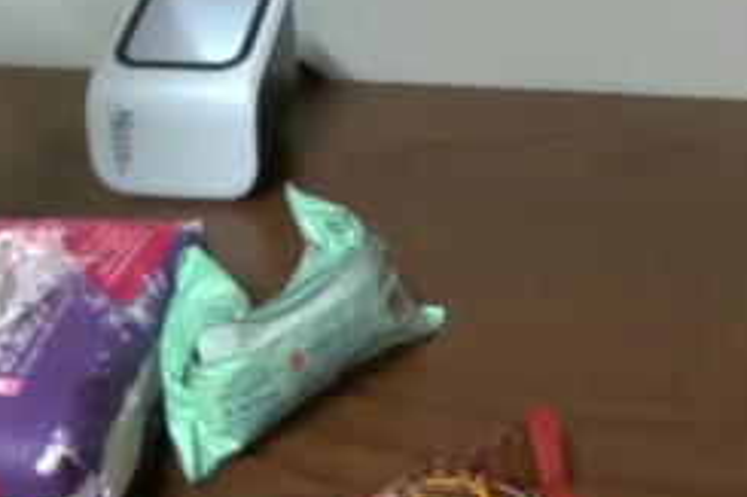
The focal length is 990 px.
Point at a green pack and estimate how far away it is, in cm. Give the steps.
Location: (254, 358)
Endpoints: (165, 382), (381, 245)
Apparent size = √((381 − 165)² + (382 − 245)²) = 256 px
Physical size ≈ 8.9 cm
Distance = focal length × physical size / apparent size = 990 × 8.9 / 256 = 34.4 cm
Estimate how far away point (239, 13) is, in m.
0.508
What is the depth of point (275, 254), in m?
0.456
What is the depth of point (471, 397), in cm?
36.5
